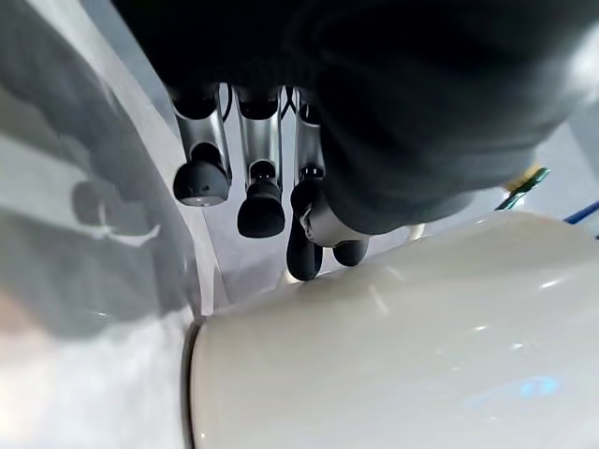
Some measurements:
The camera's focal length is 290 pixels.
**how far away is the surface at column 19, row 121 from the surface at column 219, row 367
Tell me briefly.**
About 9.1 cm.

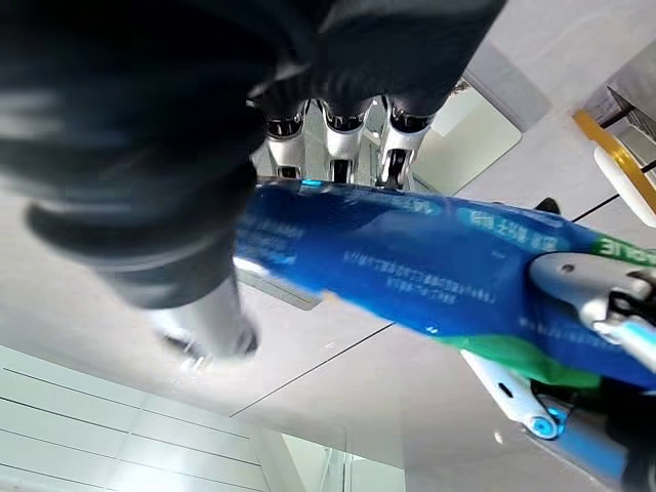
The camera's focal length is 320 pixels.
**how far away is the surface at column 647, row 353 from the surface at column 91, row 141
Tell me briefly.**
About 12.0 cm.

